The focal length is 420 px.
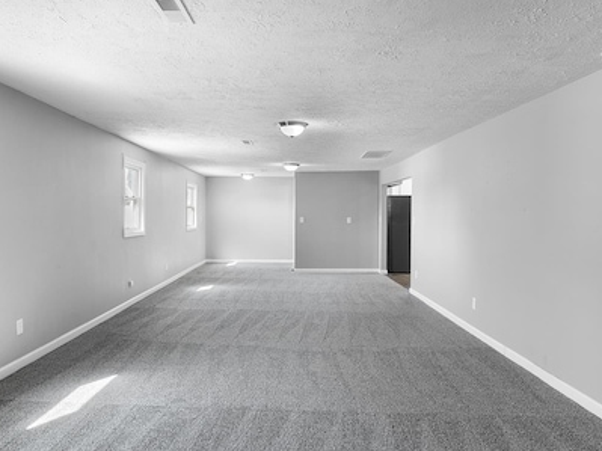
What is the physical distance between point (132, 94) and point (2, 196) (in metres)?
1.28

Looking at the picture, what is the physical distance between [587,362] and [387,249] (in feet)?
20.6

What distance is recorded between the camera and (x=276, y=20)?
210 cm

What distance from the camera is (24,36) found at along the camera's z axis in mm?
2190

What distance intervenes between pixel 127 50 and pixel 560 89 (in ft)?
10.1

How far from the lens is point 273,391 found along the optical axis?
3008 millimetres

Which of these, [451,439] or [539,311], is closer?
[451,439]

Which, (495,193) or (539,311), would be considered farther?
(495,193)

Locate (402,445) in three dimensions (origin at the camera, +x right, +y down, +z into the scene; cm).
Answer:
(55, 122, 235)

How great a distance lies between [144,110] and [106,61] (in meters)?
1.28

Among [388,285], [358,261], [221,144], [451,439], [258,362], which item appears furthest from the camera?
[358,261]

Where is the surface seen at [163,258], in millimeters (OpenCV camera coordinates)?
(-2452, 589, 7154)

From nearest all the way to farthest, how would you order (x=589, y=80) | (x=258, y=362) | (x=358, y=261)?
(x=589, y=80), (x=258, y=362), (x=358, y=261)

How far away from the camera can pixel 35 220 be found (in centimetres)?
339

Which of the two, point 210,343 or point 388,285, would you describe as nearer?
point 210,343

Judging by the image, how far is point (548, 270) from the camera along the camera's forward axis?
3407mm

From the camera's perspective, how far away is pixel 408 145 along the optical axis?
5923 millimetres

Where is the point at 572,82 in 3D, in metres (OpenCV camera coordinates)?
(1.91, -1.02, 3.16)

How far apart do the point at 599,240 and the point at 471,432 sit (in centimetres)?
150

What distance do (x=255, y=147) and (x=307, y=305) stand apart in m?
2.38

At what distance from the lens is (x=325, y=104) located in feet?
12.2

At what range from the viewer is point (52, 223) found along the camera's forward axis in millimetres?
3646

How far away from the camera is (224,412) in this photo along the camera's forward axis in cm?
265
